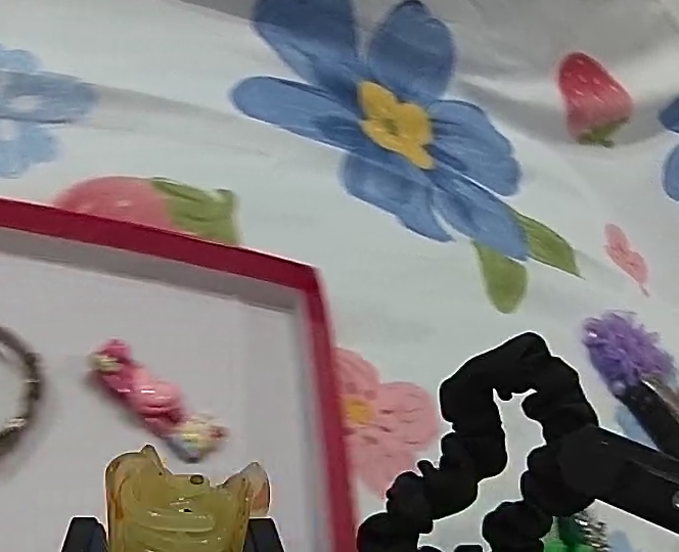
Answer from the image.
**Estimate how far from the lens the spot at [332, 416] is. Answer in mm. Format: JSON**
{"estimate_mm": 242}

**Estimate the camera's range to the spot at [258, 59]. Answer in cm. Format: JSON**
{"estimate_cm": 45.1}

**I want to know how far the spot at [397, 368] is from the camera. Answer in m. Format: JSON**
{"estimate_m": 0.317}

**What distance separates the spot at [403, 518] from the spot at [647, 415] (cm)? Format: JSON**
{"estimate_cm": 32.4}

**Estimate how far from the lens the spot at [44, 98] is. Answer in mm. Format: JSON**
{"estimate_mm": 325}

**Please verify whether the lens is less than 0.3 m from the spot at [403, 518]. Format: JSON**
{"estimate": true}

